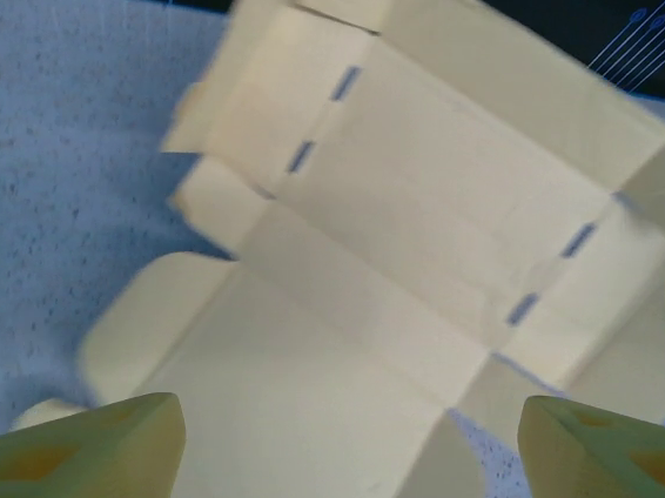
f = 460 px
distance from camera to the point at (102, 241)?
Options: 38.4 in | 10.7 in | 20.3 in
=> 10.7 in
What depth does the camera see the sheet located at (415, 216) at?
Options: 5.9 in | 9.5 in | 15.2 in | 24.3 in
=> 9.5 in
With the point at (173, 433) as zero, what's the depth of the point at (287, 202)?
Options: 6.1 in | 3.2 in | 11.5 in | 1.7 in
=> 6.1 in
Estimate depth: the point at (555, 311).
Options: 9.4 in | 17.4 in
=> 9.4 in
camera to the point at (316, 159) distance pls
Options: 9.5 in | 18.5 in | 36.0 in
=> 9.5 in
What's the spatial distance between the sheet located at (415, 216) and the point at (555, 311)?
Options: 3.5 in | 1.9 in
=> 3.5 in
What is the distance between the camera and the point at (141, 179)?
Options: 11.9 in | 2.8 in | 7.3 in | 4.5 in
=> 11.9 in
